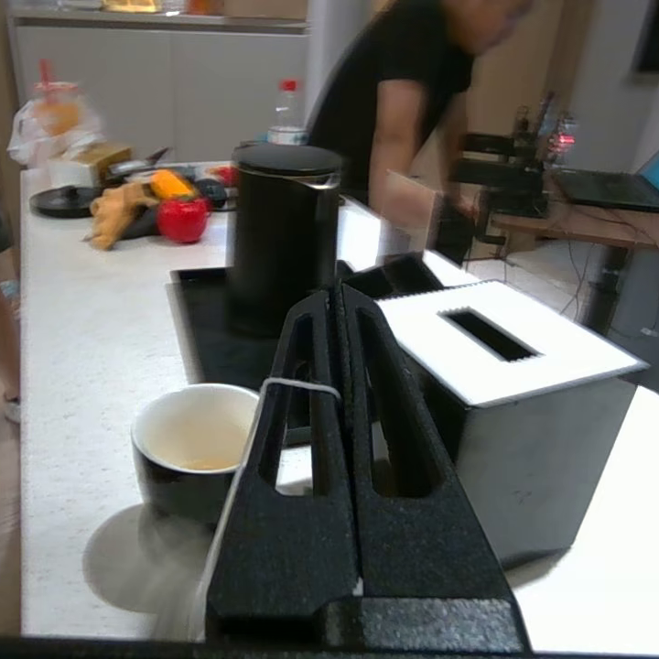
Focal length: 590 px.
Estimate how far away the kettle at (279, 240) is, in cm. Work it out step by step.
Real size ≈ 11.4 cm
Edge pixels: (229, 238), (336, 243)
Size in pixels = sqrt((336 - 229)^2 + (243 - 238)^2) = 107 px
Distance = focal length * real size / size in pixels = 590 * 11.4 / 107 = 62.9 cm
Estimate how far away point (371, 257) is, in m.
0.901
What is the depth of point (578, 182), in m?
1.441
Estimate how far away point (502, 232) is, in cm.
124.5
